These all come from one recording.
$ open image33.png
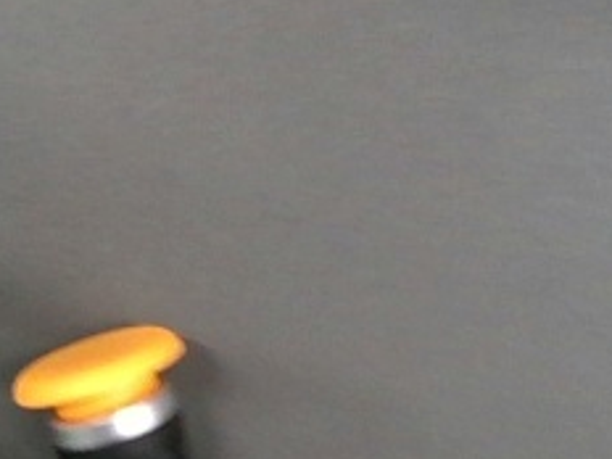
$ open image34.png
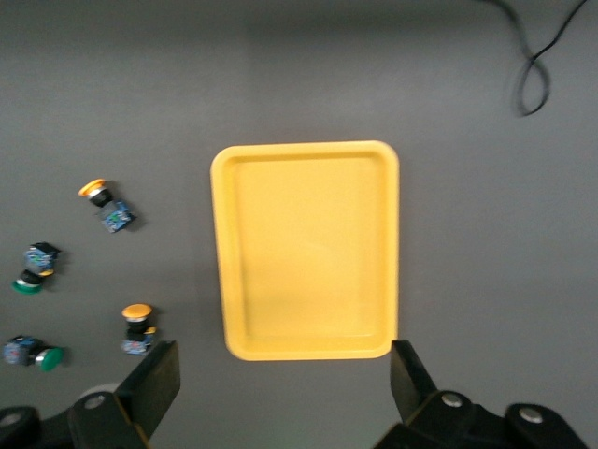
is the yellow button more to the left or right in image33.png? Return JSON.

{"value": "left"}

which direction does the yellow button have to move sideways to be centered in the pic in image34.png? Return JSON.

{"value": "right"}

